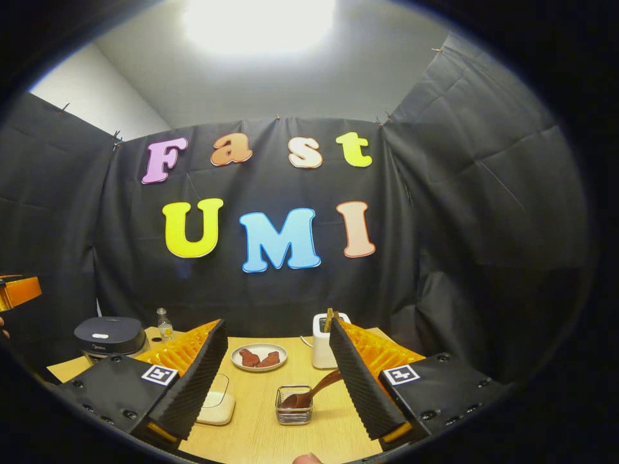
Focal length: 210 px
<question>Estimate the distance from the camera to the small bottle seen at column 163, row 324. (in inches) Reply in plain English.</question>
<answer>Estimated at 23.6in.</answer>
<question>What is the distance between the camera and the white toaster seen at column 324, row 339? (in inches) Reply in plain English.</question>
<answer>Estimated at 20.4in.</answer>
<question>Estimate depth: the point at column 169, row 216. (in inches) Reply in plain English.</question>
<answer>Approximately 34.0in.</answer>
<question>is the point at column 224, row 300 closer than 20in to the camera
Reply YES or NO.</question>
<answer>NO</answer>
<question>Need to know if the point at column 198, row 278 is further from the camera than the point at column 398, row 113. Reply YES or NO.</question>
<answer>NO</answer>
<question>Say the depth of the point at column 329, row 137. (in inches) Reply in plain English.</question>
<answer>Depth: 44.5in.</answer>
